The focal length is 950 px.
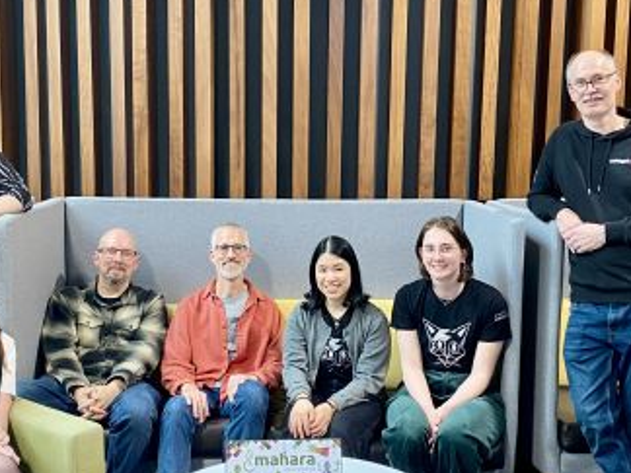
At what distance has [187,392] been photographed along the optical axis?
125 inches

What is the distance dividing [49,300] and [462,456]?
5.25 feet

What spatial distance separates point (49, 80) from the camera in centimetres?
413

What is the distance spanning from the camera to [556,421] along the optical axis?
328cm

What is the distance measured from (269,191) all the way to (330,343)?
1.03 metres

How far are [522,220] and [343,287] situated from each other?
0.65m

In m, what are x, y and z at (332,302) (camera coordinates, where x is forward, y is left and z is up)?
(3.31, -0.06, -0.23)

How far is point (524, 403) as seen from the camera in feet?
11.3

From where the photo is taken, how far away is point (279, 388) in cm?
336

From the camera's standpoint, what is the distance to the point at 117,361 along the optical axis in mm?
3321

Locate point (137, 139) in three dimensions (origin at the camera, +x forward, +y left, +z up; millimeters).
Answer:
(4111, 777, 424)

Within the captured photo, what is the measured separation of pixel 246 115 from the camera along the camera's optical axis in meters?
4.33

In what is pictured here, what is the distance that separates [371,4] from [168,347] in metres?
1.71

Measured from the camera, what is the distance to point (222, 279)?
340cm

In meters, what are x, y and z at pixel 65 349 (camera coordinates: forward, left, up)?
(3.35, 0.89, -0.40)

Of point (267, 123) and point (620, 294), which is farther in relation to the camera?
point (267, 123)

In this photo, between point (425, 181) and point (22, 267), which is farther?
point (425, 181)

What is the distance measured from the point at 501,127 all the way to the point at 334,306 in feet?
4.84

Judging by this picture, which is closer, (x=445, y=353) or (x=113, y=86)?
(x=445, y=353)

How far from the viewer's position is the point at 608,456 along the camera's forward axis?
3.06 meters

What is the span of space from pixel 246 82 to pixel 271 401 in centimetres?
158
